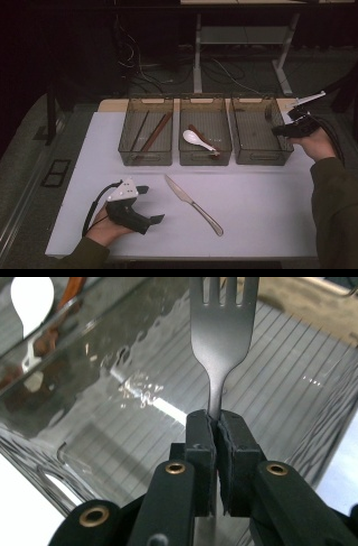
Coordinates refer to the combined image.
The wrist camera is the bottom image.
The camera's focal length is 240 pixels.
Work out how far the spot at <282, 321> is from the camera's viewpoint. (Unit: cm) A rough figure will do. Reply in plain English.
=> The camera is separated from the spot at <282, 321> by 24 cm.
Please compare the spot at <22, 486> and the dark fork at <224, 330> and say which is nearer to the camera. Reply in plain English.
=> Comparing how far the spot at <22, 486> and the dark fork at <224, 330> are from the camera, the nearer is the dark fork at <224, 330>.
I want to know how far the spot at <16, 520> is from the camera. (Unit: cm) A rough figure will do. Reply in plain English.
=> The camera is separated from the spot at <16, 520> by 18 cm.
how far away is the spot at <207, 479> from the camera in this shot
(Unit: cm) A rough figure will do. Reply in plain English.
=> The spot at <207, 479> sits 7 cm from the camera.
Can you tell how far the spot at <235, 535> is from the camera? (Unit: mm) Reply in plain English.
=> The range from the camera to the spot at <235, 535> is 165 mm.
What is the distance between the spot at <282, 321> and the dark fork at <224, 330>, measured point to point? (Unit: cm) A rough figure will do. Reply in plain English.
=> Straight-line distance, the spot at <282, 321> to the dark fork at <224, 330>: 18 cm.
